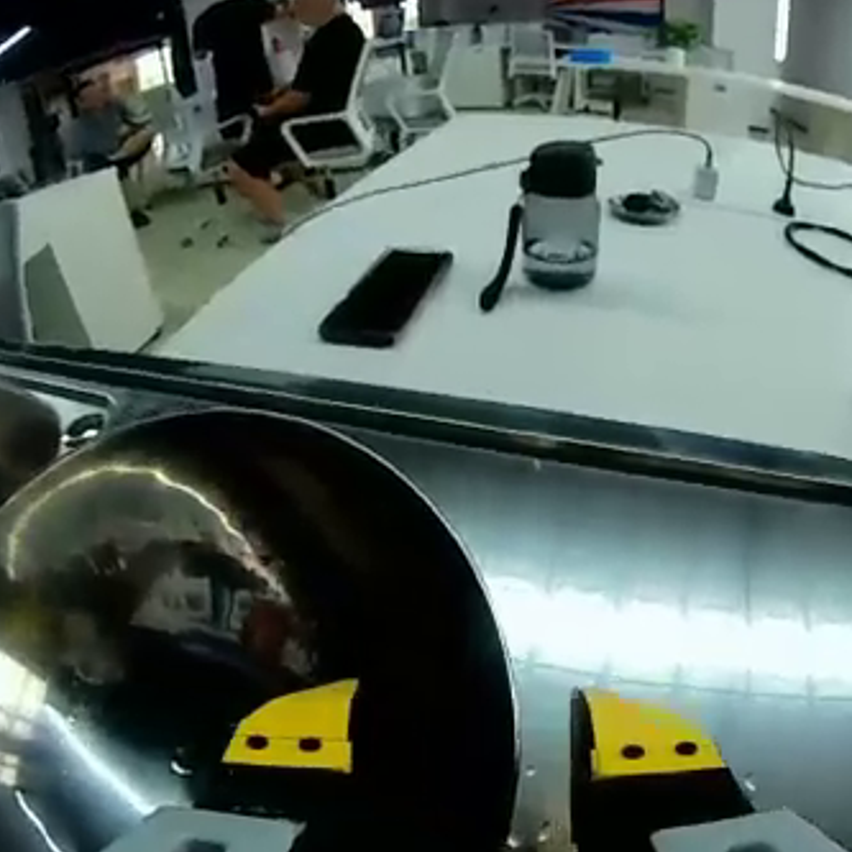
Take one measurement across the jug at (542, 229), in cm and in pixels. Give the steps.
Physical size ~ 8.2 cm
Opposite edges: (511, 219), (596, 247)
Size in pixels = sqrt((596 - 511)**2 + (247 - 219)**2) = 89 px
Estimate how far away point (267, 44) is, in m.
2.61
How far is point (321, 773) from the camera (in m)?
0.07
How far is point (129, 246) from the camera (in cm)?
171.1
